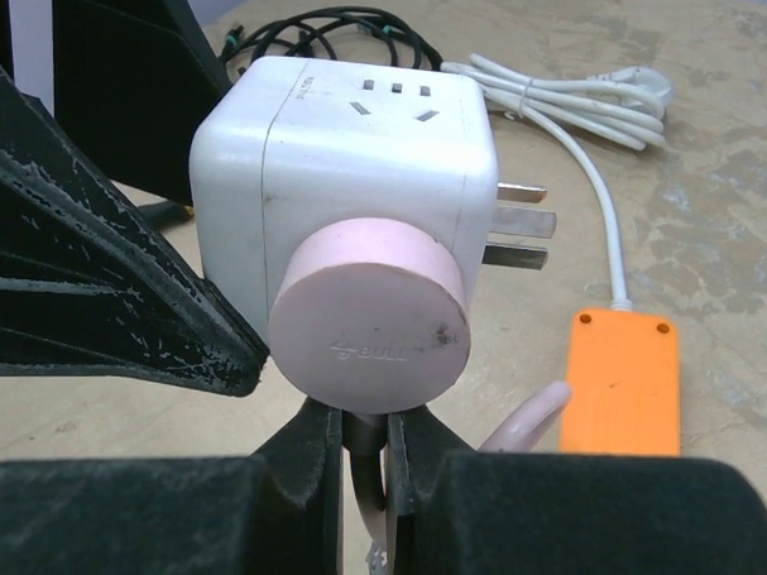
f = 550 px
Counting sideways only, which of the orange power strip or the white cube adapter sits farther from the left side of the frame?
the orange power strip
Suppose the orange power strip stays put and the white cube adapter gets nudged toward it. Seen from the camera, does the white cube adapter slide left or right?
right
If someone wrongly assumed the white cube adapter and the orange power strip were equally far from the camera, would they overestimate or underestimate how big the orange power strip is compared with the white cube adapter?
underestimate
